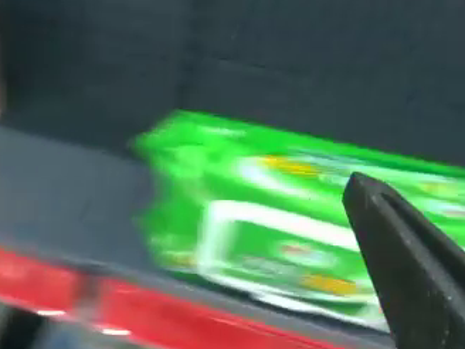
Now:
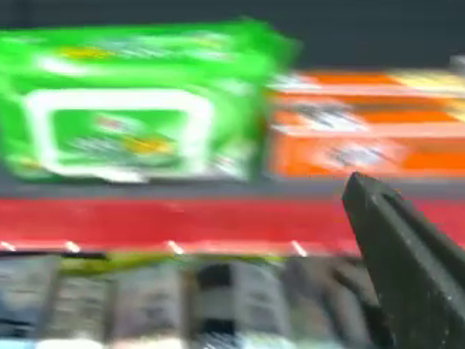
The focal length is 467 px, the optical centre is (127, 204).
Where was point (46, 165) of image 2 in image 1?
[201, 268]
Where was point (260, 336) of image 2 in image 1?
out of view
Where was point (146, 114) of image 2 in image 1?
[343, 253]
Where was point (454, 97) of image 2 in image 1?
out of view
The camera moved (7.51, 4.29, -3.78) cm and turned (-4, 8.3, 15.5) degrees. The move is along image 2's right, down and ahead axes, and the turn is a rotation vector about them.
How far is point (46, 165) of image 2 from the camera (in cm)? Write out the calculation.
Same point in image 1: (201, 268)
Lens distortion: small
Corrected for the turn = (201, 268) rotated by (4, -8.3, -15.5) degrees = (143, 222)
Disparity in x = 143 − 46 = 97 px
Pixels from centre = 143 − 127 = 16 px
Depth = (focal length × move right − pixels from centre × move ahead) / disparity = (467 × 7.51 − 16 × (-3.78)) / 97 = (3507.17 − (-60.48)) / 97 = 3567.65 / 97 = 36.8 cm
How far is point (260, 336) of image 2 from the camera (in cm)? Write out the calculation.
Same point in image 1: out of view, so can't triangulate
Depth by eye ≈ 73.8 cm
